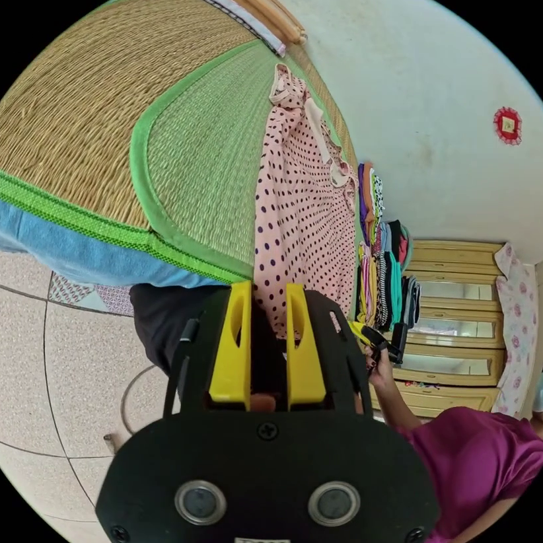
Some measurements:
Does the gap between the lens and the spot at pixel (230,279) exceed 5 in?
yes
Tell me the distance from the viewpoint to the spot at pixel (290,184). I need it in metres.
around 0.354 m
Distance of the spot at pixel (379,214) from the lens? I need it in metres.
around 1.086 m
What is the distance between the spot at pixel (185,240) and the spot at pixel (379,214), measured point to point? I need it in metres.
around 1.261 m
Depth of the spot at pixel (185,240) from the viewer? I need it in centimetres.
around 17.4 cm
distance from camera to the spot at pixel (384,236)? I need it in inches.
around 66.6 in
